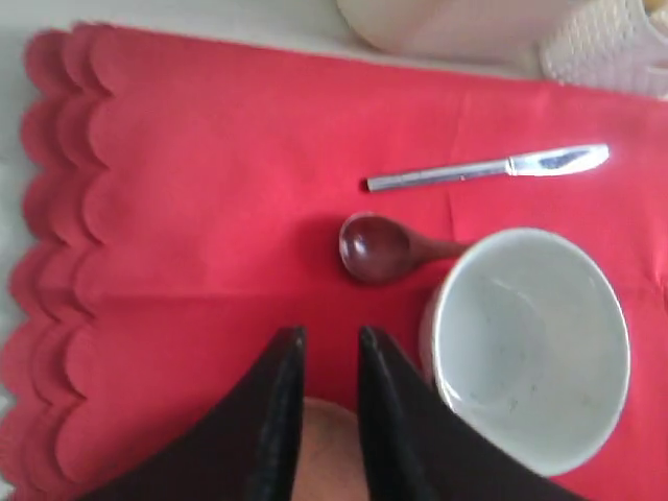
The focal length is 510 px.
[INFO] point column 68, row 204 or point column 519, row 60 in front: Point column 68, row 204
[INFO] depth of the spoon at column 375, row 248: 296 mm
[INFO] point column 553, row 436 distance from viewpoint: 276 mm
[INFO] point column 343, row 475 camera distance: 268 mm
